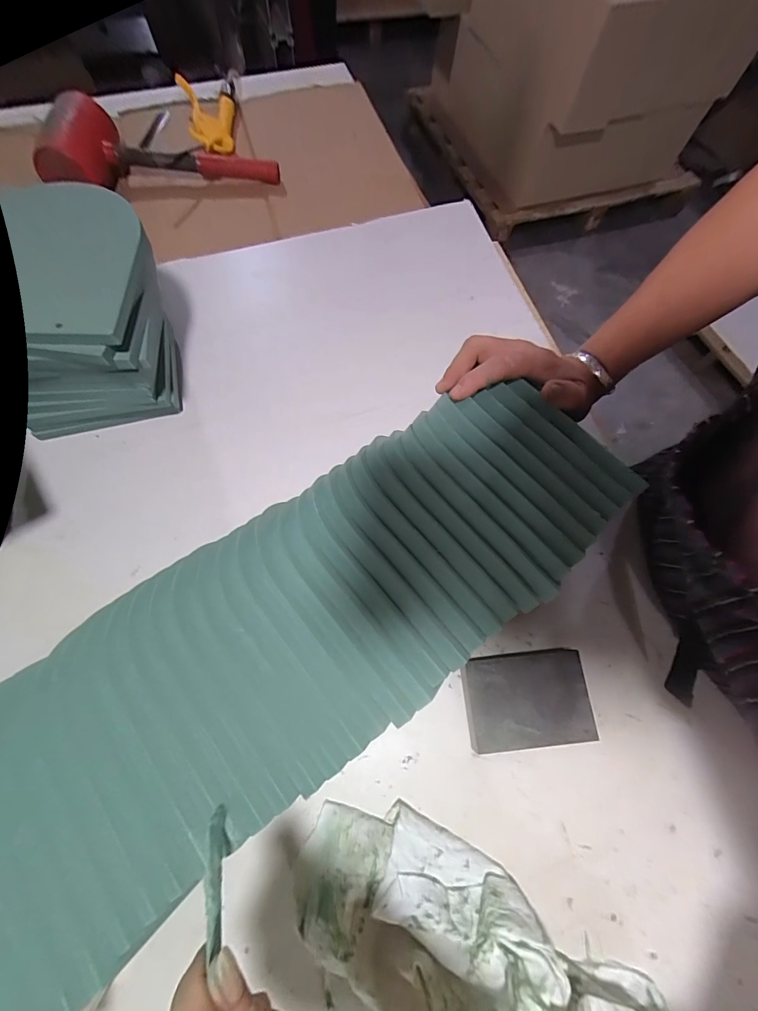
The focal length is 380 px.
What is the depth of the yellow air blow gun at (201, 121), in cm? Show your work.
Edge pixels: (231, 77), (230, 155)
True size ≈ 11.9 cm
Apparent size = √((231 - 230)² + (155 - 77)²) = 78 px
Depth = focal length · true size / apparent size = 380 · 11.9 / 78 = 58.0 cm
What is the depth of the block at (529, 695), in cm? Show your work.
Edge pixels: (465, 709), (588, 694)
True size ≈ 10.5 cm
Apparent size = √((588 - 465)² + (709 - 694)²) = 124 px
Depth = focal length · true size / apparent size = 380 · 10.5 / 124 = 32.2 cm
